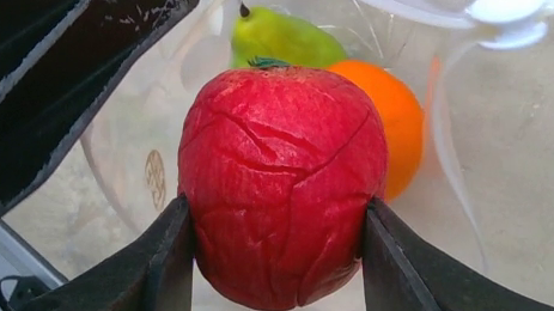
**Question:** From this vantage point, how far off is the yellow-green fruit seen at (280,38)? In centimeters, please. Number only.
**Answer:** 27.0

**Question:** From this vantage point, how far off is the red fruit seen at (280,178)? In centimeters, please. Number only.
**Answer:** 12.3

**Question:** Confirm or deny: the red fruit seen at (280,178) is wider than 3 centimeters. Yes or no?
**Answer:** yes

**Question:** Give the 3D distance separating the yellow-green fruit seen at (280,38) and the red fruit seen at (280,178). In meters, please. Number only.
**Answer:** 0.159

